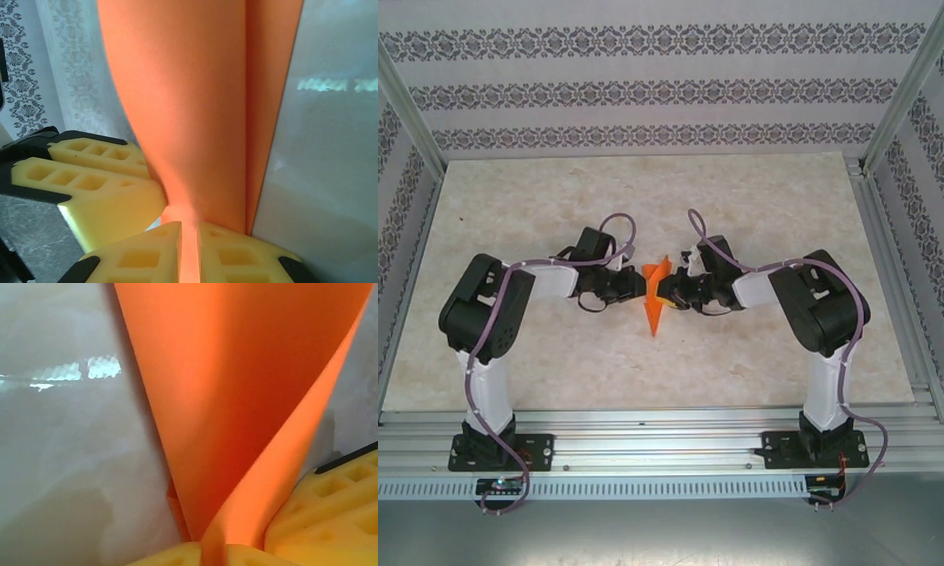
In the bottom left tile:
Query: What's the z-distance of the paper seen at (237, 369) from the camera?
Result: 9.5cm.
Query: Tell me the distance from the viewpoint to pixel (59, 413).
Result: 7.2cm.
Query: What distance separates pixel (209, 459) from the camera?
Result: 9.4cm.
